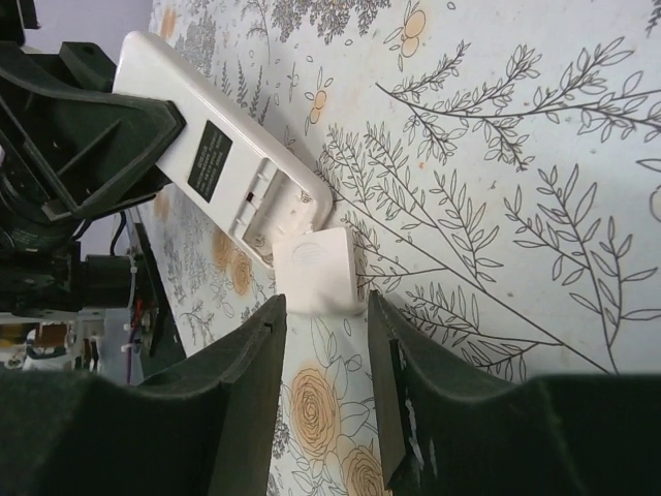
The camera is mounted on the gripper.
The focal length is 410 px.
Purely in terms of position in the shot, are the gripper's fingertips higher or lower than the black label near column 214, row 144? The gripper's fingertips are lower in the shot.
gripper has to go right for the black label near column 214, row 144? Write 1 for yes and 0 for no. 0
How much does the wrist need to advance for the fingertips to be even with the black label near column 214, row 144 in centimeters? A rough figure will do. Around 8 cm forward.
